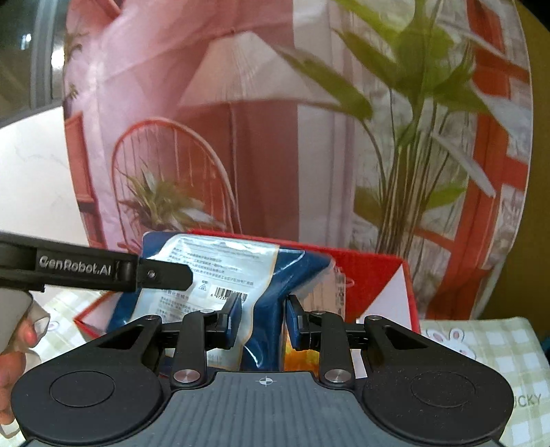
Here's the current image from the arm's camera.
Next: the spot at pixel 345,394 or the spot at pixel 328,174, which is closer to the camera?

The spot at pixel 345,394.

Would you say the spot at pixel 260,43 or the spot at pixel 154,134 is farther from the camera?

The spot at pixel 154,134.

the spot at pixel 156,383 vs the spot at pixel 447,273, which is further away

The spot at pixel 447,273.

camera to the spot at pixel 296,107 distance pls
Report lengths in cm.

Around 36.1 centimeters.

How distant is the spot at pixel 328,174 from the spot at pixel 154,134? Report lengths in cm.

Around 36.9 centimeters.

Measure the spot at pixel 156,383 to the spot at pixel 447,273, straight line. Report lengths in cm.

Around 48.8 centimeters.

